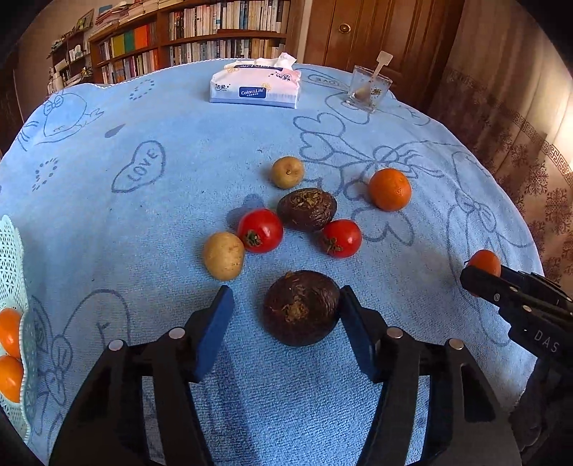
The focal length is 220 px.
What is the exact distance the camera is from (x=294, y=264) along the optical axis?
0.466 ft

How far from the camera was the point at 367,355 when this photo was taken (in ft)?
0.224

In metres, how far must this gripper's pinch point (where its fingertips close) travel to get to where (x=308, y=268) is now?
0.023

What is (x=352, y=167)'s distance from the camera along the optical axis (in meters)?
0.212

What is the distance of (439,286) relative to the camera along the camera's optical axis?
14.3cm

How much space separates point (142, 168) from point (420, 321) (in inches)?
10.74

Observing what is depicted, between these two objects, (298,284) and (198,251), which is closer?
(298,284)

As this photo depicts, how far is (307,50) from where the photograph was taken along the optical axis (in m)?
0.959

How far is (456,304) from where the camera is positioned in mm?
134

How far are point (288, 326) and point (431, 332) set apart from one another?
0.106m

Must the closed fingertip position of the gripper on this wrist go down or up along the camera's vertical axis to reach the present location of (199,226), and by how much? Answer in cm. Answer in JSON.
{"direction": "up", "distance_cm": 4.1}

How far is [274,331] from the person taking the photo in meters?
0.107

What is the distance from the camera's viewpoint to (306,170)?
0.200m

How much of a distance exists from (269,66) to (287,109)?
0.259ft

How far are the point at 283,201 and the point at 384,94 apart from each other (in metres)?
0.321

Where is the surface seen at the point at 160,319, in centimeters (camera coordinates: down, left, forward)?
(4.9, 7.3, 10.8)

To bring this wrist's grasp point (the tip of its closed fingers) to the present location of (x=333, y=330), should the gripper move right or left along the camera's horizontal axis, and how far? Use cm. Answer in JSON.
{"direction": "right", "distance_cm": 2.9}

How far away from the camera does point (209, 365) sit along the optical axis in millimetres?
72

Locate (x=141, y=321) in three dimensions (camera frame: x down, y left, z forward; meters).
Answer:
(0.052, 0.085, 0.105)

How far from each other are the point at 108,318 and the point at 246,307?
9.3cm

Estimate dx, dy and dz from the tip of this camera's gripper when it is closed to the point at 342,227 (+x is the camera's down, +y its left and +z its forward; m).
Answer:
(-0.040, -0.038, 0.008)

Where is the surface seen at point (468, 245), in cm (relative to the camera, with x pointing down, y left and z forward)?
(1.1, -19.7, 17.4)

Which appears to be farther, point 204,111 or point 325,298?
point 204,111

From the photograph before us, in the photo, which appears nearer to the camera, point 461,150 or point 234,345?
point 234,345

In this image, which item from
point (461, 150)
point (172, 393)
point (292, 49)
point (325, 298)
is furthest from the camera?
point (292, 49)

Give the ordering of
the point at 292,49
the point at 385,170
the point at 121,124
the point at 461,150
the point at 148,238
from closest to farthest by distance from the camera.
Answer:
the point at 148,238, the point at 385,170, the point at 121,124, the point at 461,150, the point at 292,49

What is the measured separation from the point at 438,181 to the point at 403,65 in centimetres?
122.5
